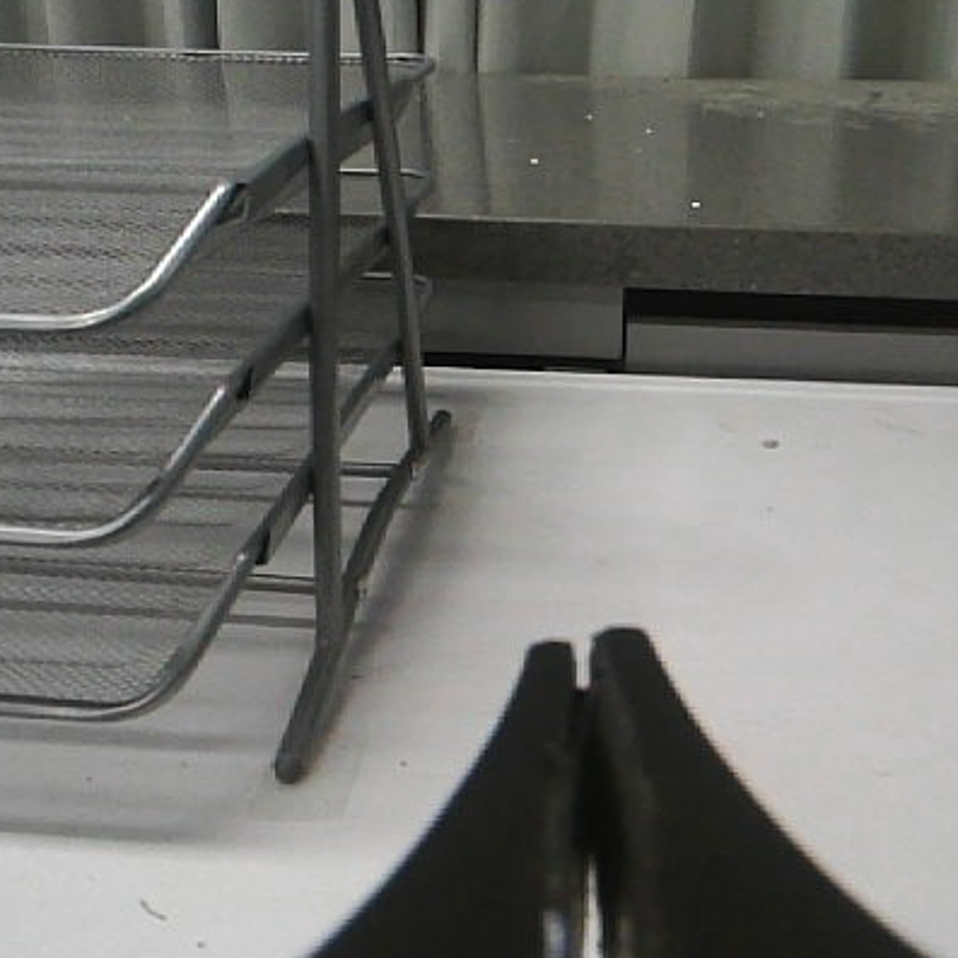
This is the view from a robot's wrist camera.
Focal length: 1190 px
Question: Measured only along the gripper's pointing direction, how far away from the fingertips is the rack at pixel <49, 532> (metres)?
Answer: It's 0.202 metres.

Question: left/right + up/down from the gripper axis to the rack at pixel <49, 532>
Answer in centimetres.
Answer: The gripper should go 15.2 centimetres left and 8.1 centimetres down.

